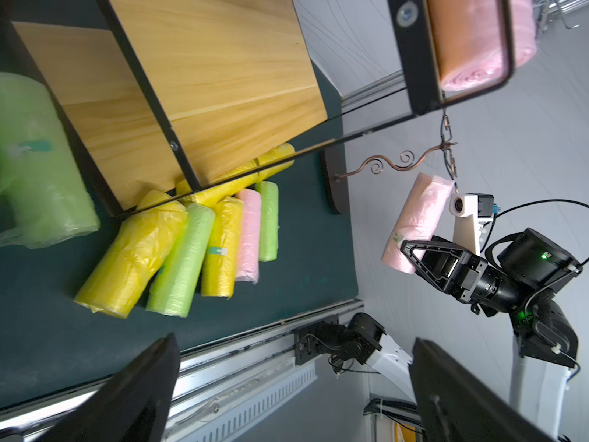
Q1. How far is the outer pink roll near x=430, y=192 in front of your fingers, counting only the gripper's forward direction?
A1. 262mm

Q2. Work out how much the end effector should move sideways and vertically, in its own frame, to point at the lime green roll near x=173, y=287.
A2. 151mm left, then 125mm down

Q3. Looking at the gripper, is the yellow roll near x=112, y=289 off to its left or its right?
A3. Left

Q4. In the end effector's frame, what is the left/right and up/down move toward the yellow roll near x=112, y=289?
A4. 186mm left, then 89mm down

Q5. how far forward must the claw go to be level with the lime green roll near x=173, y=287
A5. 171mm

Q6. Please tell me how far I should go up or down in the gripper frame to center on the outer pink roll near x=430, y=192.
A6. 45mm down

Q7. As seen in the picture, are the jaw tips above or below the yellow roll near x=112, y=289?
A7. Below

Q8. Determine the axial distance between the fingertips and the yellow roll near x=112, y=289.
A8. 129mm

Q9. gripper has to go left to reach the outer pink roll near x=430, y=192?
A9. No

